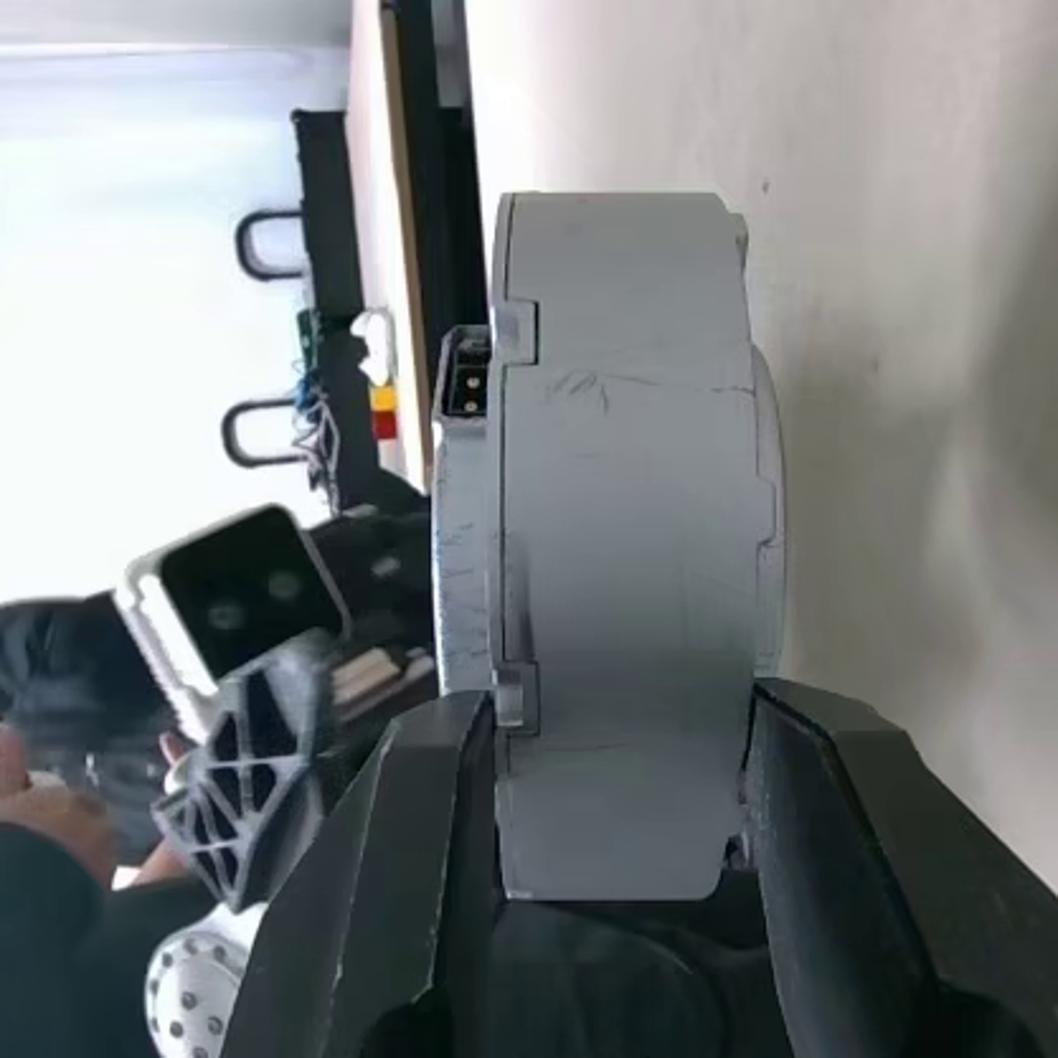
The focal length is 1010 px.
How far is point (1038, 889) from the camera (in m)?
0.07
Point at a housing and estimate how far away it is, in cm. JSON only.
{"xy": [620, 549], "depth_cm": 9.4}
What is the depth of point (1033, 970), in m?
0.06
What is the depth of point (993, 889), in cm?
6.6
